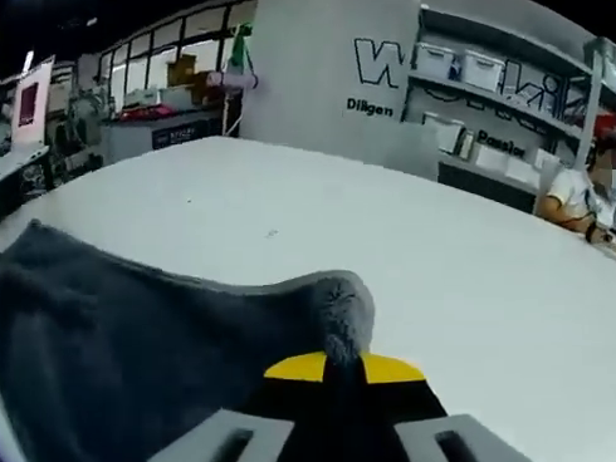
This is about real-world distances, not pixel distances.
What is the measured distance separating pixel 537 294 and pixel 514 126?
2.296 meters

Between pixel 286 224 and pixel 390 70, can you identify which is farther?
pixel 390 70

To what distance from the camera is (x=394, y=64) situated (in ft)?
6.523

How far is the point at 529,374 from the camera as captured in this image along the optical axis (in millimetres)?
191

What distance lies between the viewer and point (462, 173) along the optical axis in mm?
2011

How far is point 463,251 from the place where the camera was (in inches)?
16.87

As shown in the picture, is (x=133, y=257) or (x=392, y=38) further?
(x=392, y=38)

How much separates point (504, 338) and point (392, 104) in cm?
239.0

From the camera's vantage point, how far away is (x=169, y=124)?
197.9cm

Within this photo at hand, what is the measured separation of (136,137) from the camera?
6.246 feet

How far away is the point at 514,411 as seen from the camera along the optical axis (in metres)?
0.157

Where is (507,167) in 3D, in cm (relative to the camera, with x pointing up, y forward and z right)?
(47.4, 150.1, 144.7)

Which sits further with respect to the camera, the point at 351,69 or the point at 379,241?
the point at 351,69

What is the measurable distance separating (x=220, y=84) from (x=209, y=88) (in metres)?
0.615

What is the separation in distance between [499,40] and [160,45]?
199.31 inches

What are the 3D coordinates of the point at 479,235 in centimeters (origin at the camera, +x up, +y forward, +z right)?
(-1.1, 49.8, 37.8)

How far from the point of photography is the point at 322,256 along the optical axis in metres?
0.383

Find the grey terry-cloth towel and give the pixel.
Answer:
[130, 368]
